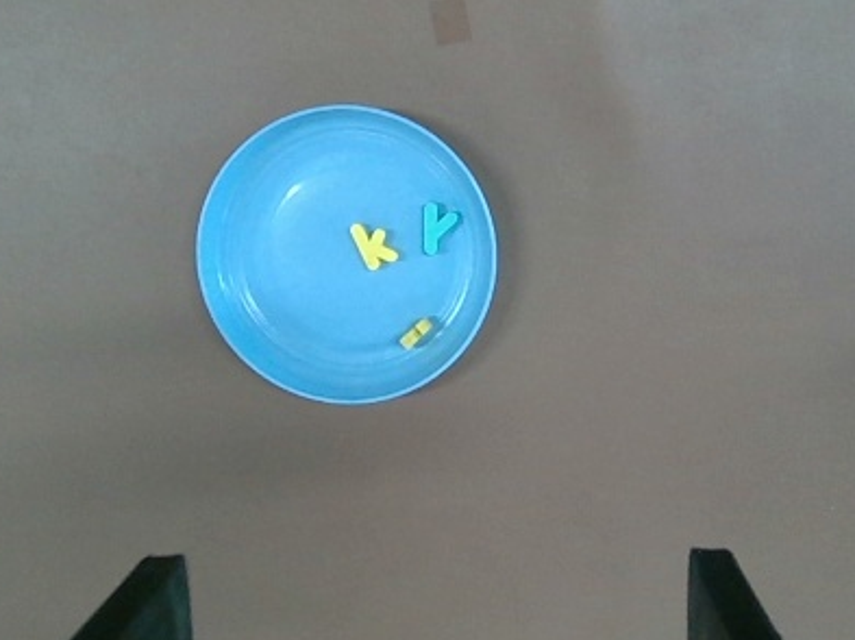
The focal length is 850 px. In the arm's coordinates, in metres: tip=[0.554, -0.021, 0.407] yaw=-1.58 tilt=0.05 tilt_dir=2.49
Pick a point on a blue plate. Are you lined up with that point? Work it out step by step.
Blue plate: at (318, 321)
Spot straight below the gripper: (501, 261)
Error right in the picture ≈ -0.126 m
Error up in the picture ≈ -0.039 m
Picture right, in the arm's axes = (cos(yaw), sin(yaw)) = (cos(-1.58), sin(-1.58)) = (-0.009, -1.000)
Picture up, in the arm's axes = (-sin(yaw), cos(yaw)) = (1.000, -0.009)
Move = error right × picture right + error up × picture up = -0.126 × (-0.009, -1.000) + (-0.039) × (1.000, -0.009) = (-0.038, 0.126) m
Target = tip + move = (0.554, -0.021) + (-0.038, 0.126) = (0.516, 0.105) m
Distance to move = √((-0.038)² + 0.126²) = 0.132 m
Lined up (within 0.02 m)? 0.132 ≥ 0.02, so no
